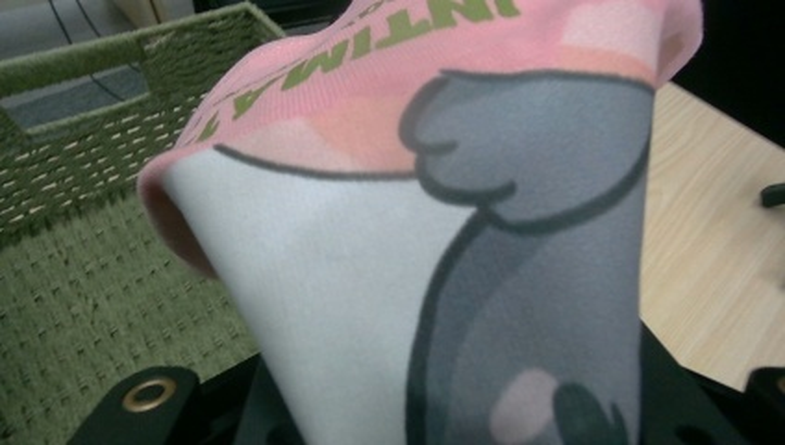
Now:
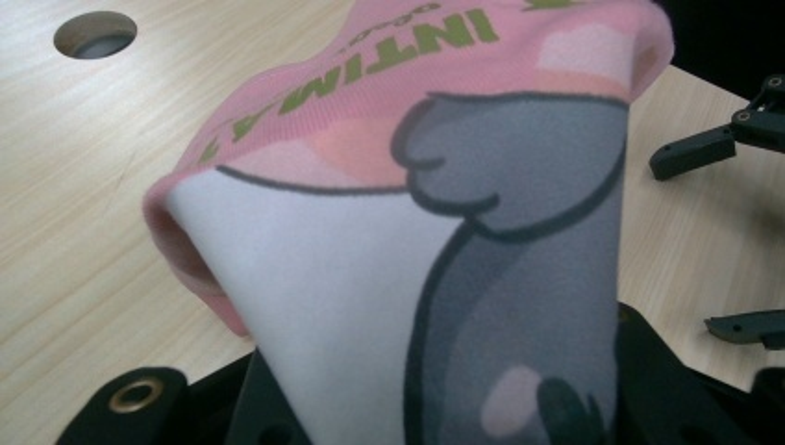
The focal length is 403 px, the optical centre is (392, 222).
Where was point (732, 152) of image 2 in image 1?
out of view
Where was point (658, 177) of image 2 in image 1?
[763, 204]
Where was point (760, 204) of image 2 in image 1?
out of view
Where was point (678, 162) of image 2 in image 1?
[779, 196]
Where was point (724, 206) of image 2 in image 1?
out of view
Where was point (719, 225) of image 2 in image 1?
out of view
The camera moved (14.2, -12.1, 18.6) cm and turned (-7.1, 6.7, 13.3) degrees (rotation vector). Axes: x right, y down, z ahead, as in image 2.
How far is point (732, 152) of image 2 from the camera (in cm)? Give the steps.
Match in image 1: out of view, so can't triangulate
Depth by eye ≈ 22.2 cm
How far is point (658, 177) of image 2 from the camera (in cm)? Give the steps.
Match in image 1: (763, 204)
Lens distortion: small
With the camera's turn undone = (763, 204) rotated by (7.1, -6.7, -13.3) degrees = (674, 83)
Shift in y = 83 - 177 = -94 px
Pixels from centre = 83 - 222 = -139 px
Depth = (focal length · move down - pixels from centre · move ahead) / shift = (403 · (-12.1) - (-139) · 18.6) / (-94) = (-4876.3 - (-2585.4)) / (-94) = -2290.9 / (-94) = 24.4 cm
